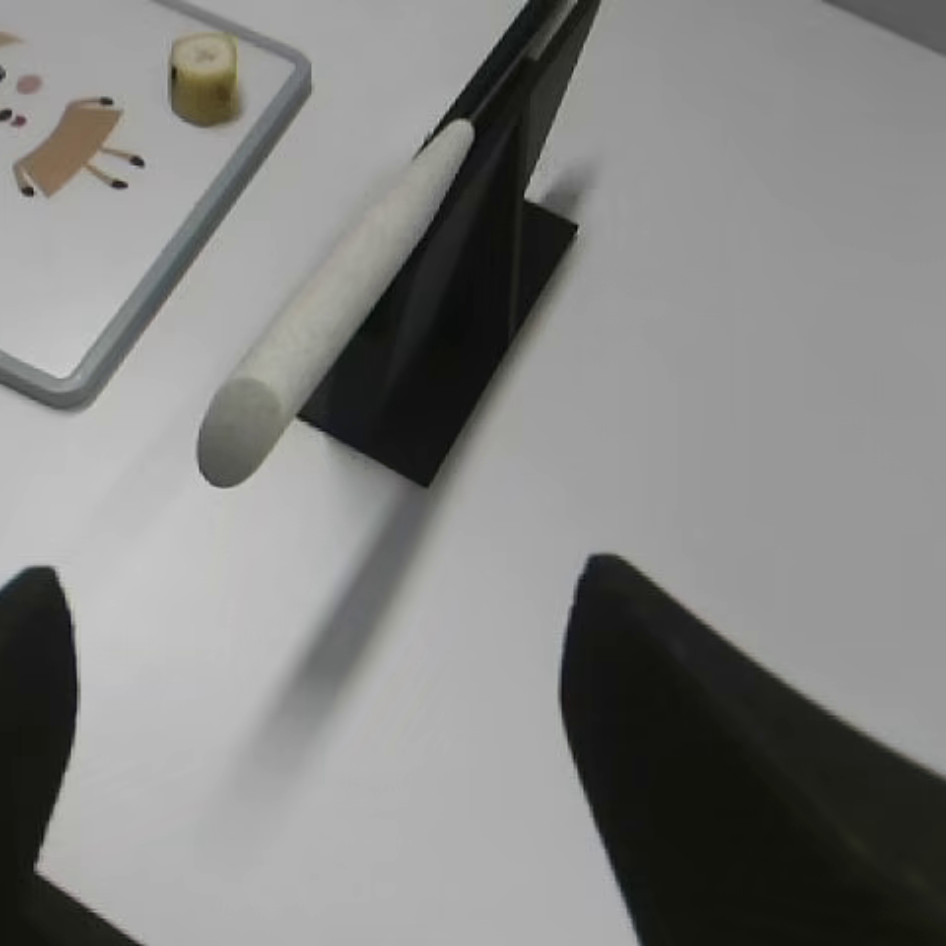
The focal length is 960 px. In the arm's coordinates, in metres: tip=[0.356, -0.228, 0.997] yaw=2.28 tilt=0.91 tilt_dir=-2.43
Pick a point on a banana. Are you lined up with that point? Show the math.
Banana: pixel (203, 60)
Spot straight below the gripper: (317, 832)
Error right in the image ≈ -0.048 m
Error up in the image ≈ 0.317 m
Image right, in the arm's axes = (cos(yaw), sin(yaw)) = (cos(2.28), sin(2.28)) = (-0.651, 0.759)
Image up, in the arm's axes = (-sin(yaw), cos(yaw)) = (-0.759, -0.651)
Move = error right × image right + error up × image up = -0.048 × (-0.651, 0.759) + 0.317 × (-0.759, -0.651) = (-0.209, -0.243) m
Target = tip + move = (0.356, -0.228) + (-0.209, -0.243) = (0.147, -0.471) m
Distance to move = √((-0.209)² + (-0.243)²) = 0.321 m
Lined up (within 0.02 m)? 0.321 ≥ 0.02, so no
